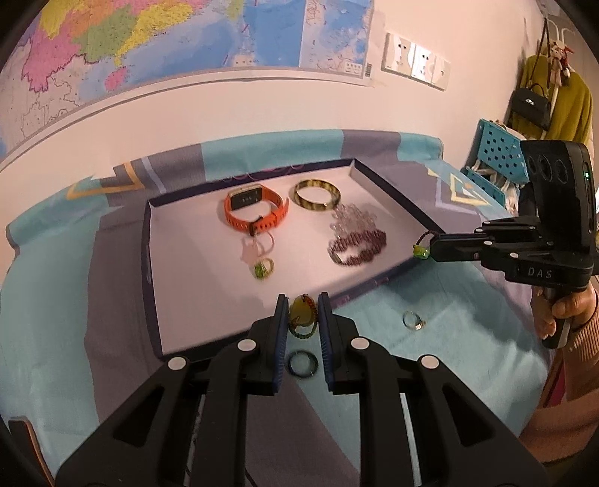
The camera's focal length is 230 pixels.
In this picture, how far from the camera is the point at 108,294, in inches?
6.3 inches
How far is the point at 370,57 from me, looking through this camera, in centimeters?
31.3 centimeters
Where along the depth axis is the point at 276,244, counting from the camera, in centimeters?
23.0 centimeters
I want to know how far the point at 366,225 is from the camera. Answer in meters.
0.252 meters
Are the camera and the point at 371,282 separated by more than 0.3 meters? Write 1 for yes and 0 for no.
0
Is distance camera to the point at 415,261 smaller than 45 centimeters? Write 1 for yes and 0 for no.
1
